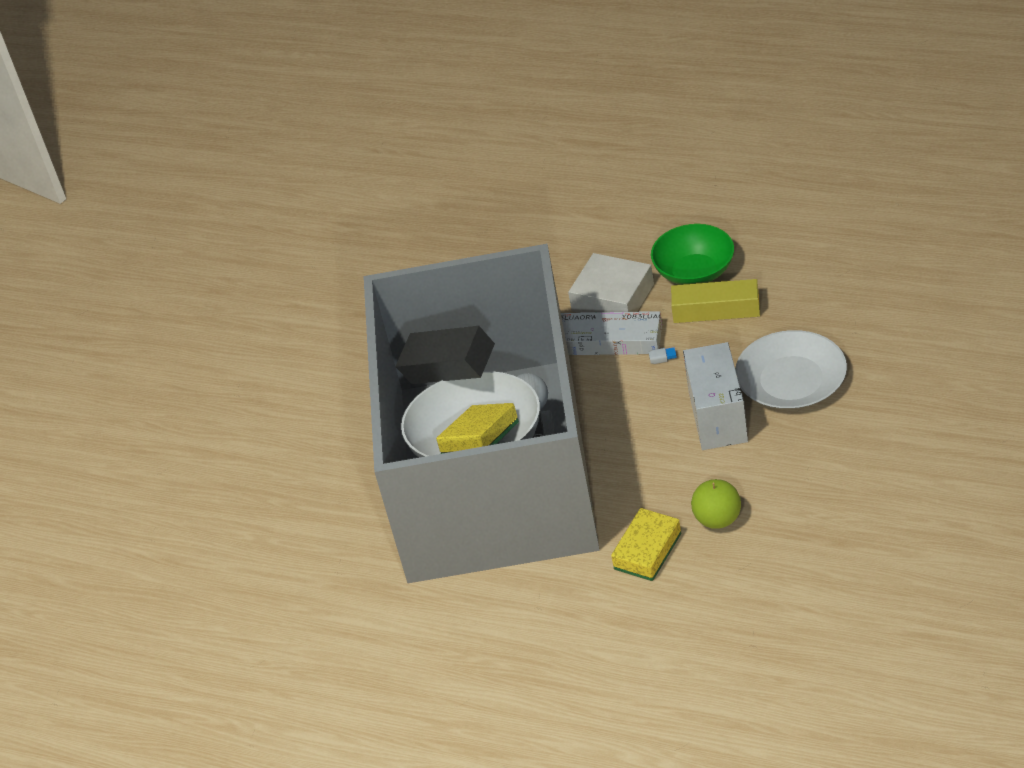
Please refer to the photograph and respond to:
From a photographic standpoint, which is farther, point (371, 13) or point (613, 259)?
point (371, 13)

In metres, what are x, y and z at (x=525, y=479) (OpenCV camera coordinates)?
(0.017, 0.122, 2.658)

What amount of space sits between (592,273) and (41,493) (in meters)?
0.867

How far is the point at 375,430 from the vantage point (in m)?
2.678

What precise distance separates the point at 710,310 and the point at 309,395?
60.1 centimetres

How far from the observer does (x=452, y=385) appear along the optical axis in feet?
9.268

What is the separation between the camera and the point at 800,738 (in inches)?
98.60

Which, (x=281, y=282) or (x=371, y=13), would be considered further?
(x=371, y=13)

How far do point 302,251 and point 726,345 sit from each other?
0.774 m

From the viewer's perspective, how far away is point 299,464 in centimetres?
296.8

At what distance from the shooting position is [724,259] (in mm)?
3116

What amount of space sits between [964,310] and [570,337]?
56.6 centimetres

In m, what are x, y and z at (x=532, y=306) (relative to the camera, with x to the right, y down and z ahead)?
(0.029, -0.110, 2.950)

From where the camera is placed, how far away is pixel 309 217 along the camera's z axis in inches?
132.50

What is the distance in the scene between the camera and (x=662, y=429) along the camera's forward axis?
9.533 ft

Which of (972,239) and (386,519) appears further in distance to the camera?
(972,239)

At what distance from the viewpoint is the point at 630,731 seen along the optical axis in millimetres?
2550
